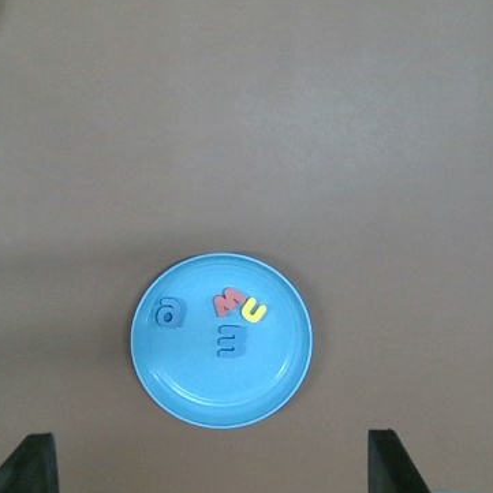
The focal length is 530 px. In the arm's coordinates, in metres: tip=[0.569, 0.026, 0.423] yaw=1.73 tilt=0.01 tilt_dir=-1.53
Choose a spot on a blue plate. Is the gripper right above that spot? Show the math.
Blue plate: at (205, 388)
Spot straight below the gripper: (239, 258)
Error right in the picture: about -0.040 m
Error up in the picture: about -0.149 m
Picture right, in the arm's axes = (cos(yaw), sin(yaw)) = (cos(1.73), sin(1.73)) = (-0.159, 0.987)
Picture up, in the arm's axes = (-sin(yaw), cos(yaw)) = (-0.987, -0.159)
Move = error right * picture right + error up * picture up = -0.040 * (-0.159, 0.987) + (-0.149) * (-0.987, -0.159) = (0.153, -0.016) m
Target = tip + move = (0.569, 0.026) + (0.153, -0.016) = (0.722, 0.010) m
Distance to move = sqrt(0.153^2 + (-0.016)^2) = 0.154 m
Lined up (within 0.02 m)? 0.154 >= 0.02, so no
